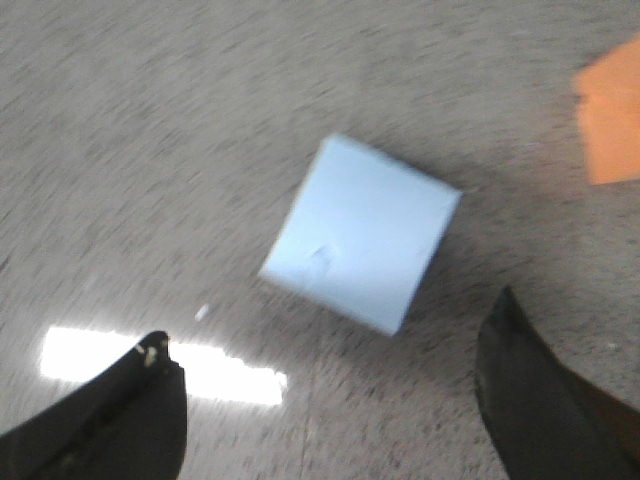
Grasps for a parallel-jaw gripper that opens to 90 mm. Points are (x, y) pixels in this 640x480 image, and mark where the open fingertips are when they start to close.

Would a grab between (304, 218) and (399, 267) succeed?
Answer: No

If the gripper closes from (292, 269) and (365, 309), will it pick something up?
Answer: No

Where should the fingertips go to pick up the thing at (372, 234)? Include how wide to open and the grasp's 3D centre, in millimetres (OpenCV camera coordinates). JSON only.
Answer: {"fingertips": [[275, 200], [433, 276]], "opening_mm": 81, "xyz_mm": [17, 5, 228]}

